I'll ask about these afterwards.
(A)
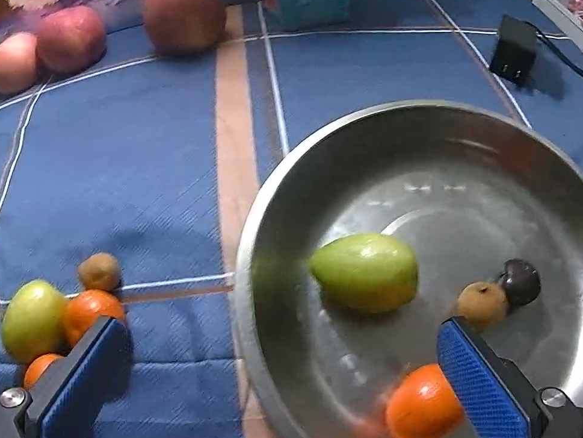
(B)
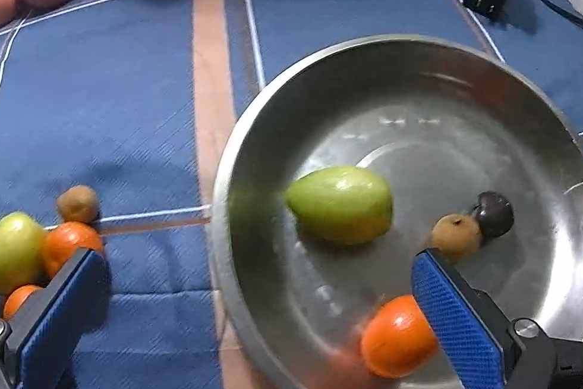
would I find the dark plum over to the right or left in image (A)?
right
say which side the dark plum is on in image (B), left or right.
right
